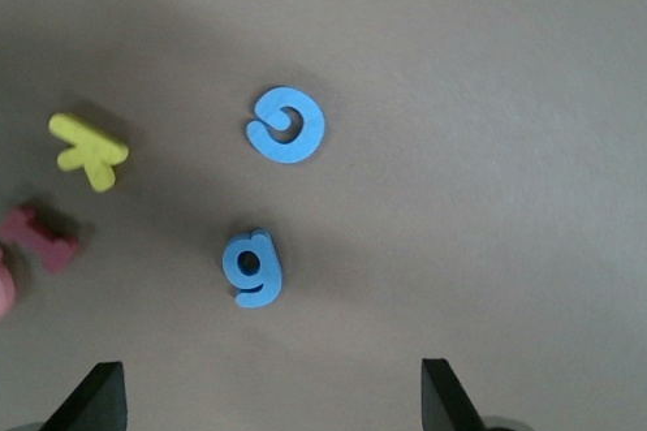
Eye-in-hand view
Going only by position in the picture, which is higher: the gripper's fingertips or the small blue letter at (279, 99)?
the small blue letter at (279, 99)
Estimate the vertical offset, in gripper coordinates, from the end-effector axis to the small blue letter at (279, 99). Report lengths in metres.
0.09 metres up
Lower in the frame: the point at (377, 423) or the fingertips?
the point at (377, 423)
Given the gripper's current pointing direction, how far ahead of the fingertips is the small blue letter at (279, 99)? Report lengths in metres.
0.06 metres
